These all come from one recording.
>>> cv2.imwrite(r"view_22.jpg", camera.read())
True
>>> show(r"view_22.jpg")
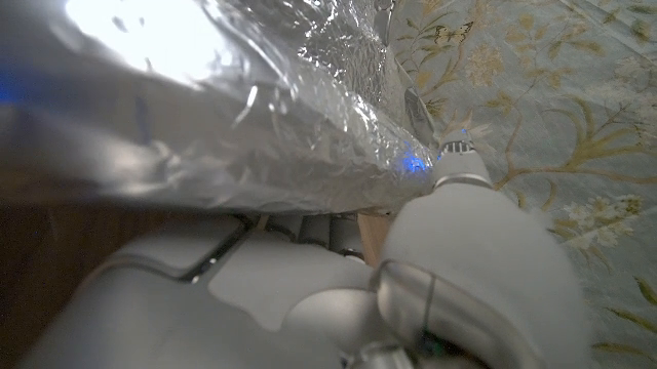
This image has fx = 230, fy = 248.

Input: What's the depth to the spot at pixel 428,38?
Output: 58.1cm.
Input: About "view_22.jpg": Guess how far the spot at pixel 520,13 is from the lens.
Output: 47.4cm.
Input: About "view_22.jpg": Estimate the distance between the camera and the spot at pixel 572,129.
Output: 39.5cm.
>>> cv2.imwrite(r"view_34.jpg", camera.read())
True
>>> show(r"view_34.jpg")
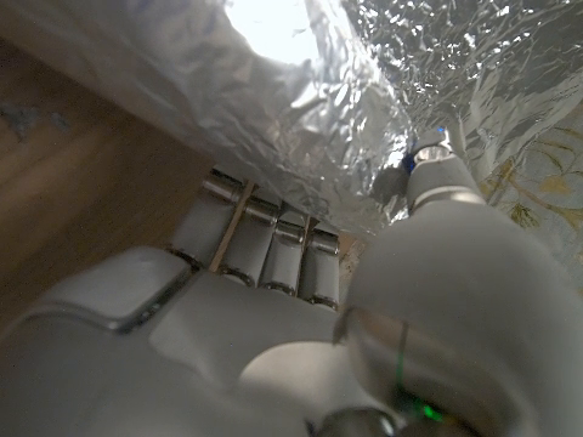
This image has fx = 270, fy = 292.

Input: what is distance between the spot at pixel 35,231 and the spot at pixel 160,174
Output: 6.3cm.
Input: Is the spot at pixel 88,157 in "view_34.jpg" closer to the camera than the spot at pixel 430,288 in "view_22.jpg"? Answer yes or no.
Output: No.
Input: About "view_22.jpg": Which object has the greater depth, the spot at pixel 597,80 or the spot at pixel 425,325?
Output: The spot at pixel 597,80.
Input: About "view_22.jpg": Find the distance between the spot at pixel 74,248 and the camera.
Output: 9.4cm.
